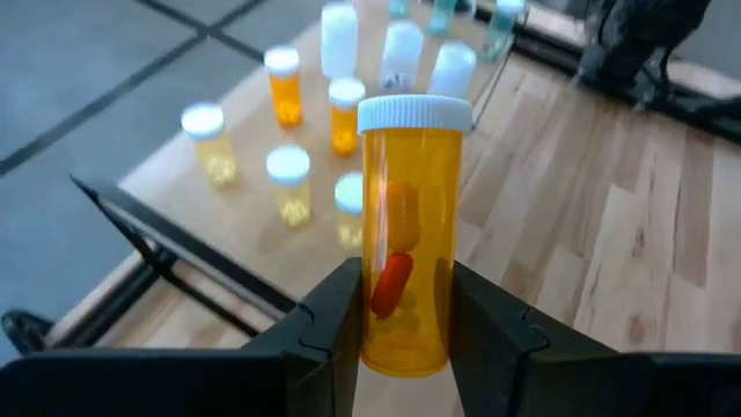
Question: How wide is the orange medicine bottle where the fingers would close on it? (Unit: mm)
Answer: Roughly 22 mm

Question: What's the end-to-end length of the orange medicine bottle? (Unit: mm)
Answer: Roughly 65 mm

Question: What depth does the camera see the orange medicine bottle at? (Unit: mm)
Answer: Roughly 85 mm

